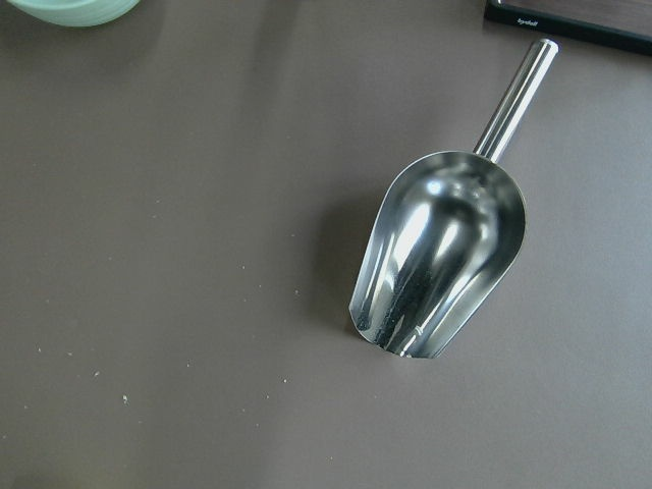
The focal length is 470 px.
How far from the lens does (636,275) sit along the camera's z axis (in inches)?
13.74

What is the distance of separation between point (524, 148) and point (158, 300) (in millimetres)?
299

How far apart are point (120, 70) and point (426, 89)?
0.795 ft

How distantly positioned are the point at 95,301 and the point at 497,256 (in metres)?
0.287

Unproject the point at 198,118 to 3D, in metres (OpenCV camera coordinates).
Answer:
(-0.100, -0.097, 0.367)

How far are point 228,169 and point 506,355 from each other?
24.7cm

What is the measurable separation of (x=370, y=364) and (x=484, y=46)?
0.267 metres

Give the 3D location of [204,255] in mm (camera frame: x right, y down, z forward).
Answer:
(-91, 9, 349)

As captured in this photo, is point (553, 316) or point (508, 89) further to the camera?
point (553, 316)

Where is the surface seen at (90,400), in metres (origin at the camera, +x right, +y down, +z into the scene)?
(-0.167, 0.111, 0.331)

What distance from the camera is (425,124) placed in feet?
1.206

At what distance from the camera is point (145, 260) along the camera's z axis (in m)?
0.348

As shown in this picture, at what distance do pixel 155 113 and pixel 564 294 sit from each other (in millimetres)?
339

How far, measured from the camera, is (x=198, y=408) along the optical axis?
1.087 ft

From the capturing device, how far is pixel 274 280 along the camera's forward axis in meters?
0.346

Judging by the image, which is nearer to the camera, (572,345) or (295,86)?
(572,345)

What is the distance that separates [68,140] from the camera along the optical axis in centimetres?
36.3

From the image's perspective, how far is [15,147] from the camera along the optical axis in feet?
1.186

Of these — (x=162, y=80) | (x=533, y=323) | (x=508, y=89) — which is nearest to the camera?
(x=508, y=89)

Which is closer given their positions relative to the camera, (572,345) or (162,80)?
(572,345)

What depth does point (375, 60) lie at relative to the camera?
14.80 inches

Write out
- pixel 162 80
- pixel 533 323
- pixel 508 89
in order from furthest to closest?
1. pixel 162 80
2. pixel 533 323
3. pixel 508 89

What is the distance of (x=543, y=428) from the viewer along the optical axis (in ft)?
1.084
